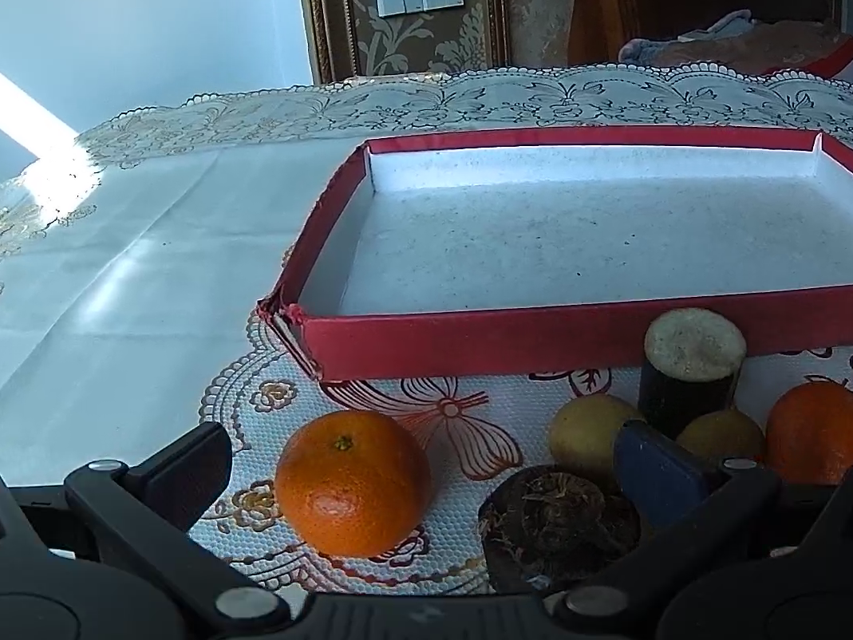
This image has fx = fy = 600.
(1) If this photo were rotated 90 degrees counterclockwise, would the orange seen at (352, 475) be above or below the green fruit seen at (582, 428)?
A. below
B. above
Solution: A.
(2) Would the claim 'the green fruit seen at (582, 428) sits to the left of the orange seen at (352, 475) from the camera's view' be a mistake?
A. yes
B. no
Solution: A.
